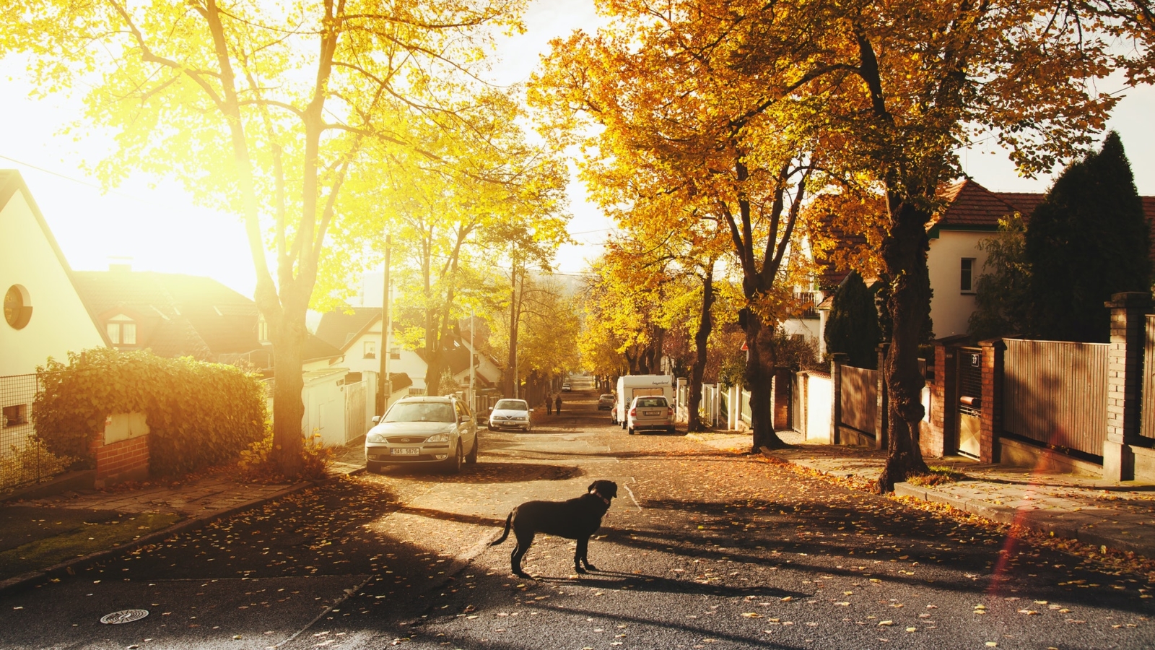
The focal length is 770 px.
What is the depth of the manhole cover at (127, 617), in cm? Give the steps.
Endpoints: (99, 621), (149, 612)
Physical span: about 36.1 cm
Apparent span = sqrt((149 - 99)^2 + (621 - 612)^2) = 51 px
Depth = focal length * physical span / apparent span = 770 * 36.1 / 51 = 545.0 cm
